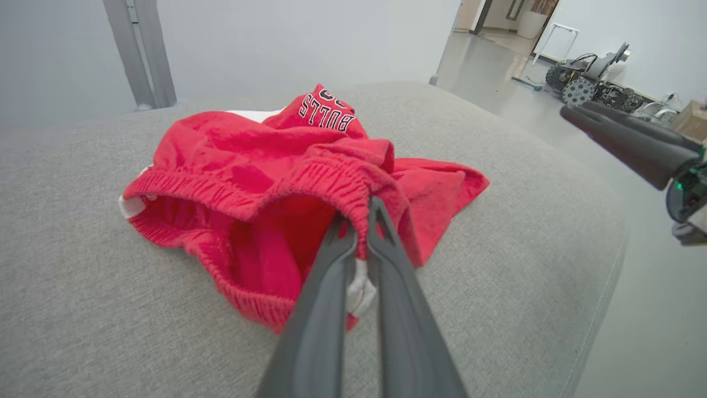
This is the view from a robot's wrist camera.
In this image, is the wheeled machine at (591, 77) over 120 cm away from the camera? Answer yes or no. -> Yes.
How far back from the lens is the spot at pixel (480, 119) in centimeters? No need to be exact. -> 48 cm.
Please report the distance between the lens and the spot at pixel (83, 49). (in centimeters) No need to be exact. -> 45 cm.
Looking at this photo, what's the depth of the spot at pixel (204, 307) in centimeters? No need to be exact. -> 16 cm.
Seen from the camera, which is farther off, the spot at pixel (589, 262) or the spot at pixel (184, 319)? -> The spot at pixel (589, 262).
Is the spot at pixel (242, 208) less than 20 cm from the camera? Answer yes or no. -> Yes.
please estimate depth for the spot at pixel (616, 18)
(in centimeters) No need to be exact. -> 229 cm.
